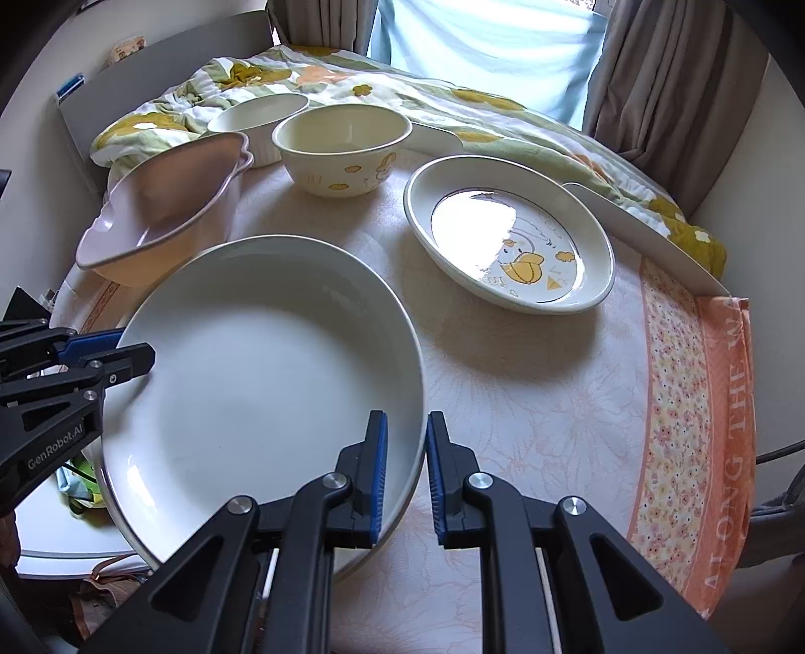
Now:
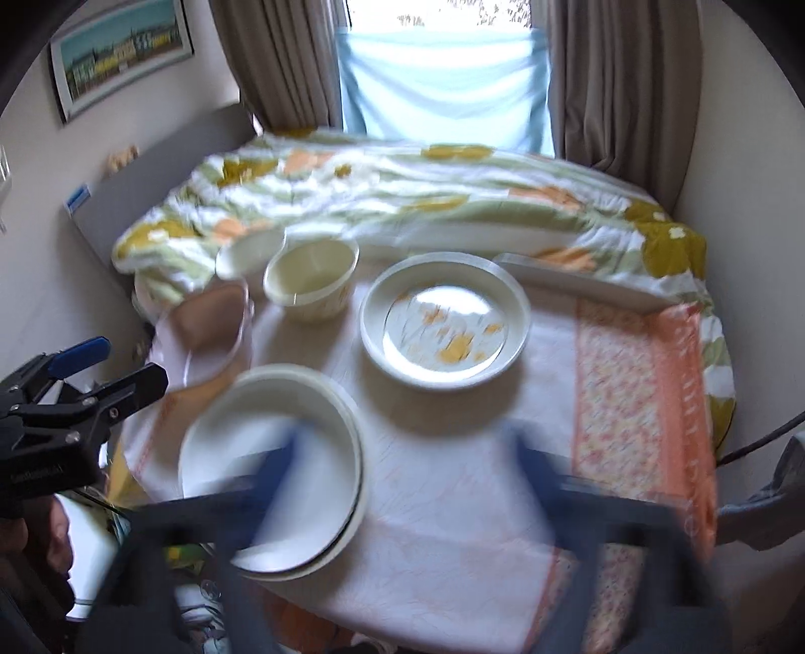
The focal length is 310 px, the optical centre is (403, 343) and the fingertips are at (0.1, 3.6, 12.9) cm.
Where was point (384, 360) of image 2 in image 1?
[436, 250]
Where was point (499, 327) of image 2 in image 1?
[572, 257]
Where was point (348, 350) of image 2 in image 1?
[376, 239]
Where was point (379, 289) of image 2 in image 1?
[430, 173]
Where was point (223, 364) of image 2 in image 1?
[189, 219]
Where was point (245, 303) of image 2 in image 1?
[240, 154]
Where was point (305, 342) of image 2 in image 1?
[314, 221]
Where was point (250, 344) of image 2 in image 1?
[233, 214]
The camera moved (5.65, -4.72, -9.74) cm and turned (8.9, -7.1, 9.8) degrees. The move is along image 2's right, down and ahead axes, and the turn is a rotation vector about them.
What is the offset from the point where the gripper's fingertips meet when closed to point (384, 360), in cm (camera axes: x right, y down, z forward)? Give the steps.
Match in image 1: (436, 250)
Lens distortion: small
With the camera's turn undone = (436, 250) rotated by (-8.9, 7.1, -9.8) degrees = (461, 292)
Disparity in x = 461 - 384 = 77 px
Pixels from centre = 461 - 403 = 58 px
Depth = (focal length * move right - pixels from centre * move ahead) / disparity = (310 * 5.65 - 58 * (-9.74)) / 77 = (1751.5 - (-564.92)) / 77 = 2316.42 / 77 = 30.1 cm
Right of the camera = (x - centre x) * depth / focal length = (384 - 403) * 30.1 / 310 = -1.8 cm
Down from the camera = (y - centre y) * depth / focal length = (360 - 343) * 30.1 / 310 = 1.7 cm
From the fingertips = (right, down, depth) - fingertips = (-1.8, 1.7, 30.1) - (0.1, 3.6, 12.9) = (-1.9, -1.9, 17.2) cm
Between the fingers? no
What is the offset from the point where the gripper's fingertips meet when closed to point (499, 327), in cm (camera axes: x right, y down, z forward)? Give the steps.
Match in image 1: (572, 257)
Lens distortion: too large to triangulate
Depth ~ 32.2 cm
Right of the camera ~ 10.3 cm
Down from the camera ~ -1.8 cm
From the fingertips = (right, down, depth) - fingertips = (10.3, -1.8, 32.2) - (0.1, 3.6, 12.9) = (10.2, -5.4, 19.3) cm
Between the fingers? no
